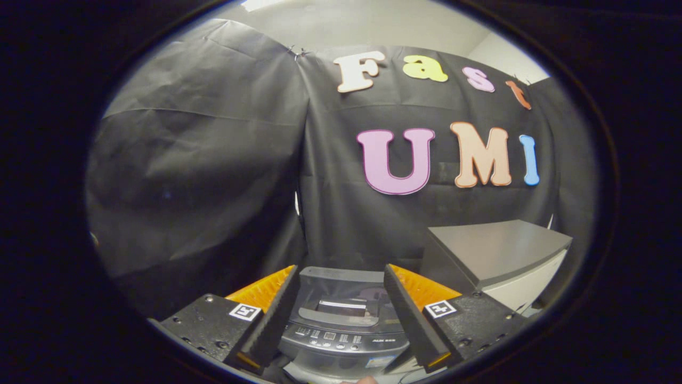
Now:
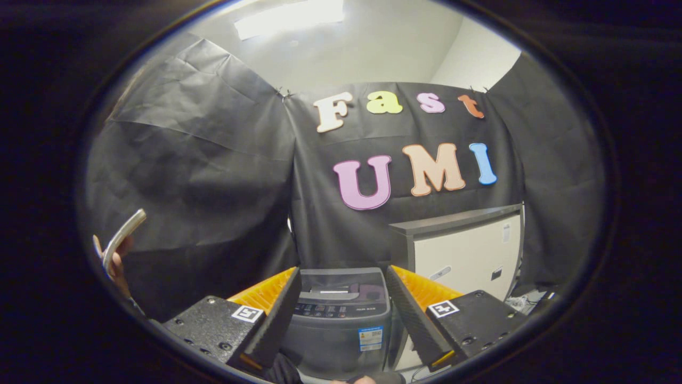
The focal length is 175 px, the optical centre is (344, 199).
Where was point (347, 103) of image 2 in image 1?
[378, 63]
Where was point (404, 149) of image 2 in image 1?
[451, 125]
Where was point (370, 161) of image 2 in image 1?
[406, 133]
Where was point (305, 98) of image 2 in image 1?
[323, 55]
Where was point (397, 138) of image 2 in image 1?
[442, 111]
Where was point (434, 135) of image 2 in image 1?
[484, 116]
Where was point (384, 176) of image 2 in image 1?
[423, 156]
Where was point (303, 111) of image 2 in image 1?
[320, 69]
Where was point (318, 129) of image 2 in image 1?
[340, 88]
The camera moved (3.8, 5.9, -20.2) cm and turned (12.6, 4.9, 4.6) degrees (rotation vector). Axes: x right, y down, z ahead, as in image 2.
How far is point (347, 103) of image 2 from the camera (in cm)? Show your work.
Same point in image 1: (378, 63)
Lens distortion: too large to triangulate
Estimated depth ≈ 97.0 cm
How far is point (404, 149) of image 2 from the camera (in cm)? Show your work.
Same point in image 1: (451, 125)
Lens distortion: too large to triangulate
Estimated depth ≈ 85.1 cm
